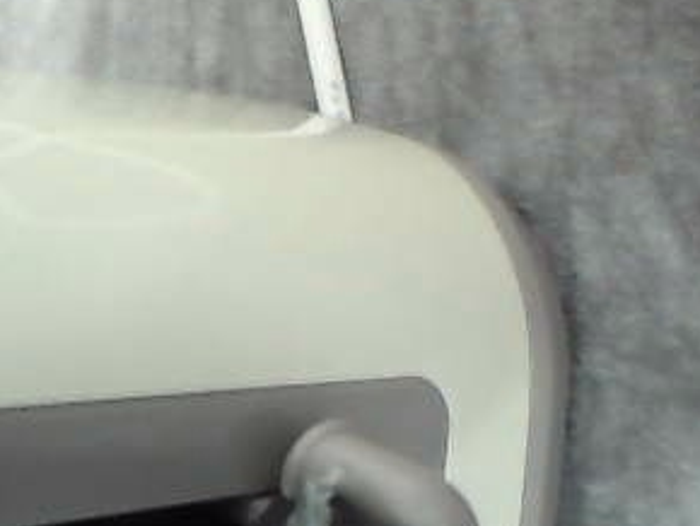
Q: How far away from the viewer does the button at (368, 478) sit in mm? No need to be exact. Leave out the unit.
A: 140
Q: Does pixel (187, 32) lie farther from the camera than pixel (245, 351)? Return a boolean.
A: True
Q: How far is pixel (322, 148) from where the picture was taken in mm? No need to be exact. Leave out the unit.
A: 180
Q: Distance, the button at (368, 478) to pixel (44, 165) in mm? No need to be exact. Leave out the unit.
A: 58
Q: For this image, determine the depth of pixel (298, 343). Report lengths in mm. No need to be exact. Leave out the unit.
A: 150
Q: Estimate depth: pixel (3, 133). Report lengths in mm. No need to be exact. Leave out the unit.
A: 141
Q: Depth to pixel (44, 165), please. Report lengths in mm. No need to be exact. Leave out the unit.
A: 140
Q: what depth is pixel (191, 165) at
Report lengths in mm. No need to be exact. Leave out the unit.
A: 155
